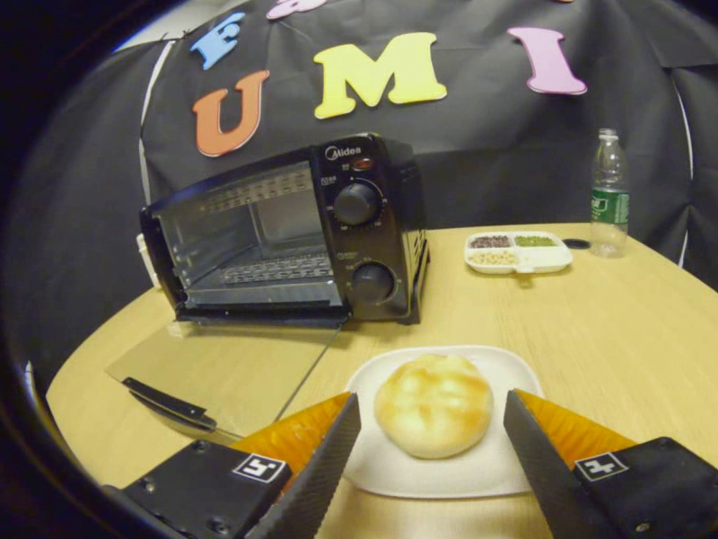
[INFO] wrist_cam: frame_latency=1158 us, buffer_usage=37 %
**Give me the direct distance from the pale wood-grain table located at (661, 333) to the boxy black electric oven located at (284, 230). [millimeters]**
about 547 millimeters

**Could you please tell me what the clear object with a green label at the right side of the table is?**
It is a clear plastic bottle.

**Where along the depth axis is the boxy black electric oven located at (284, 230), counting from the camera (millimeters)?**
about 481 millimeters

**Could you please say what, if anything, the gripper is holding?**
The gripper does not appear to be holding anything; its fingers are open.

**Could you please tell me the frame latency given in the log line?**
1158 us

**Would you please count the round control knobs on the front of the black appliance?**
There are two round knobs.

